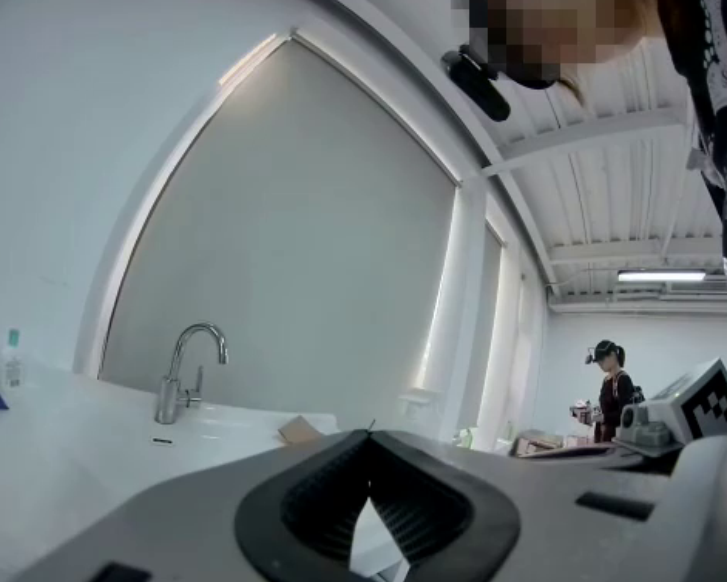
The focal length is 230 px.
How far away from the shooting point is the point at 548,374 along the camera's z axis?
281.8cm

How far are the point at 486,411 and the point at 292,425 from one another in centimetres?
208.1

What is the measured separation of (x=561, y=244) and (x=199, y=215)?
3547mm

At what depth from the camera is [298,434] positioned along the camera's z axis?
55.3cm

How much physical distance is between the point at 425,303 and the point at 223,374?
3.740 feet

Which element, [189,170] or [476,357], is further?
[476,357]

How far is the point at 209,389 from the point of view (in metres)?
0.642

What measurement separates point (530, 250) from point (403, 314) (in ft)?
7.692

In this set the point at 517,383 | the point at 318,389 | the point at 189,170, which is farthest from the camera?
the point at 517,383

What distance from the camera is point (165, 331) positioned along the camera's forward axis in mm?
584

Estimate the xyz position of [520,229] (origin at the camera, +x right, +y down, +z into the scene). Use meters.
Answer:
(1.726, -0.722, 2.281)

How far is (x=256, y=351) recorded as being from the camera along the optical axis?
764 mm

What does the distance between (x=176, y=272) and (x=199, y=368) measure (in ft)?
1.082

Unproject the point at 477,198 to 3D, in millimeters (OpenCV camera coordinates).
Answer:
(870, -732, 1659)

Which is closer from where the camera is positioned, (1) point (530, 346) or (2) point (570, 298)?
(1) point (530, 346)

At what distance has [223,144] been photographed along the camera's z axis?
2.390 ft

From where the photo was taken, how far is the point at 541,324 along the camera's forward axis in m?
2.776

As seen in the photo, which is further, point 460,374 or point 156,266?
point 460,374

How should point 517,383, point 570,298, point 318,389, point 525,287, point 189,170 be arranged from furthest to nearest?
point 570,298 → point 525,287 → point 517,383 → point 318,389 → point 189,170

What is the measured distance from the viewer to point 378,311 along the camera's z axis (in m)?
1.153

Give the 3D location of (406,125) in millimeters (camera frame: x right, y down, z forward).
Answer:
(278, -1101, 1391)

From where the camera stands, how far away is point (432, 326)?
1453 millimetres

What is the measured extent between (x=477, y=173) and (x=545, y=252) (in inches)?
61.24
